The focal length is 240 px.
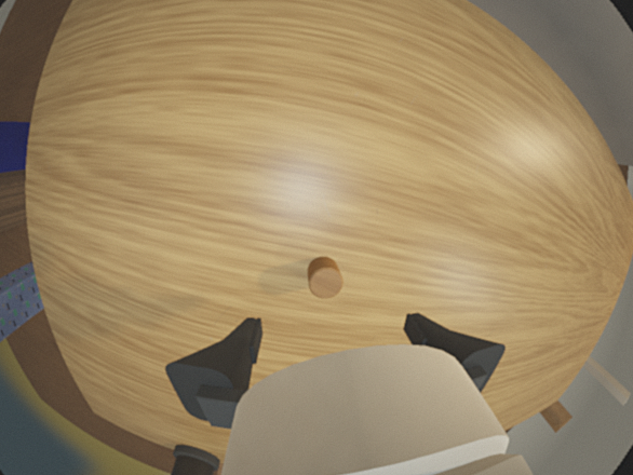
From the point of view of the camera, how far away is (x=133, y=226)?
16.3 cm

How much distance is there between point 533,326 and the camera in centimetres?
24.3

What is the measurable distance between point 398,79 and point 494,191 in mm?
134

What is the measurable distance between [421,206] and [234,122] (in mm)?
156

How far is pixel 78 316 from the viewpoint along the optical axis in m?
0.18

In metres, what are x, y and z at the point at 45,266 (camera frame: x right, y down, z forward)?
(-0.345, 0.036, 0.161)

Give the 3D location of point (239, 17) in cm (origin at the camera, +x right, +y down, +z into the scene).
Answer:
(-5.9, -17.5, 12.6)

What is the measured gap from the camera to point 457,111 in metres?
0.16

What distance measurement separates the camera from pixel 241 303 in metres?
0.19

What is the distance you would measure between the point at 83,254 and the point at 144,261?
0.295ft

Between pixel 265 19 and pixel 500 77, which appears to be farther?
pixel 500 77

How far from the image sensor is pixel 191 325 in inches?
7.57

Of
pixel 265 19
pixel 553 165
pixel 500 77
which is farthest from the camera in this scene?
pixel 553 165

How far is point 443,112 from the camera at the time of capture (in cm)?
15.9

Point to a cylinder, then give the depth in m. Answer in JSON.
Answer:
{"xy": [324, 277], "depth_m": 0.161}

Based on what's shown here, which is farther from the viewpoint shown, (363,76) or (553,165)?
(553,165)

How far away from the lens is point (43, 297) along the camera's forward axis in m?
0.17

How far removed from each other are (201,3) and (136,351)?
0.36 metres
